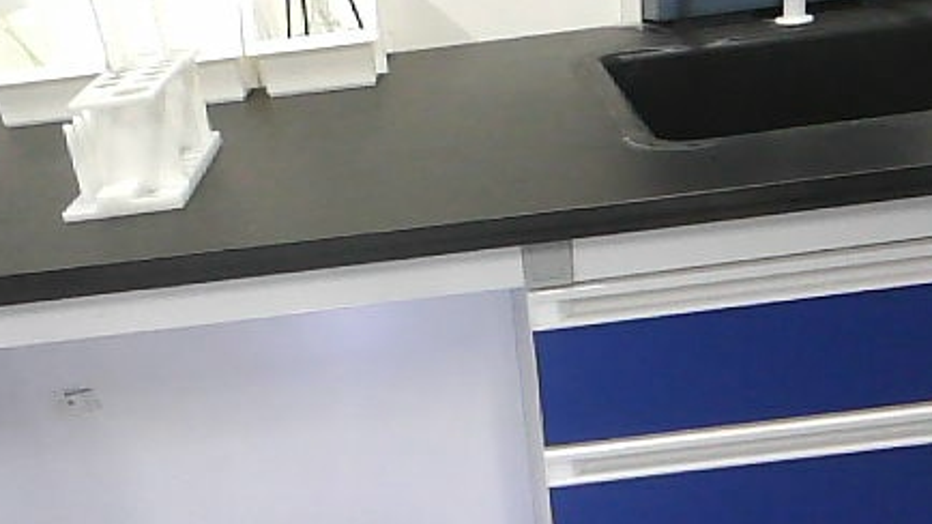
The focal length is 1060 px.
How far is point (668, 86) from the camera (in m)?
1.268
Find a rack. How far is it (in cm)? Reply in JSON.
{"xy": [134, 134], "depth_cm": 89.7}
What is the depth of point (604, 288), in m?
0.829
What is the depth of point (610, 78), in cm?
125.4
